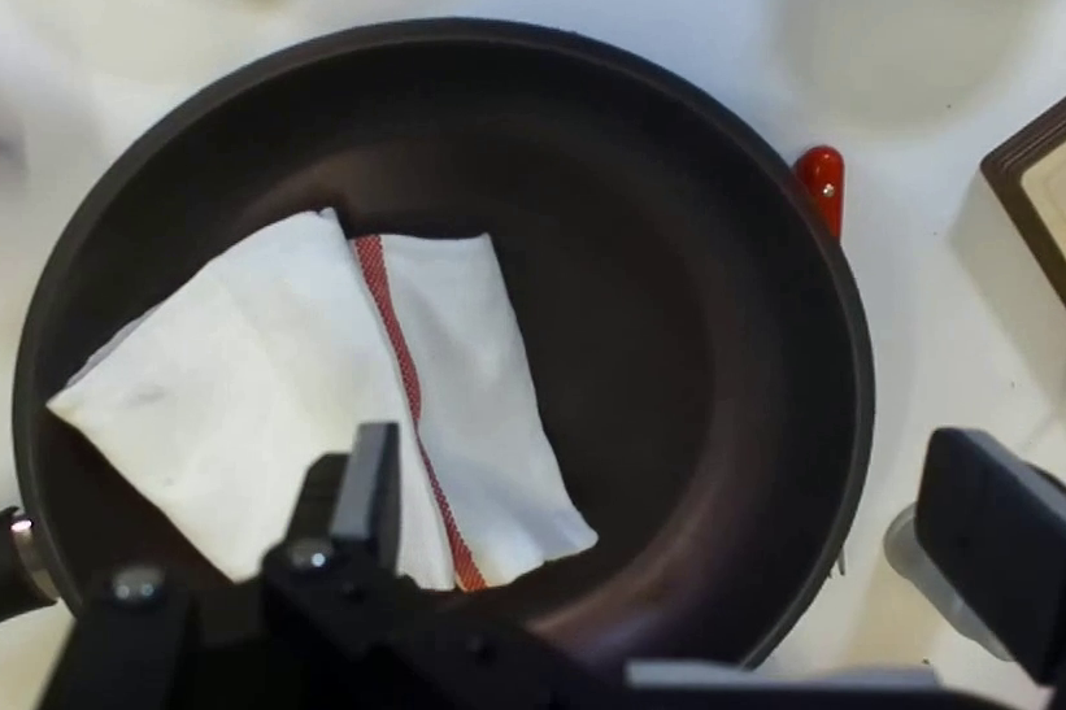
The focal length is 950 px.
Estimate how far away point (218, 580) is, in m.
0.400
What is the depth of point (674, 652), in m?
0.379
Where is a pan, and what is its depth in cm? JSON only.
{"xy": [647, 220], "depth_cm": 37.1}
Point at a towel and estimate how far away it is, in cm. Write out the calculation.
Location: (269, 364)
Opposite edges: (143, 493), (525, 354)
Size in the image = √((525 − 143)² + (493 − 354)²) = 407 px
Physical size ≈ 15.9 cm
Distance from the camera = focal length × physical size / size in the image = 950 × 15.9 / 407 = 37.1 cm
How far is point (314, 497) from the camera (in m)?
0.131
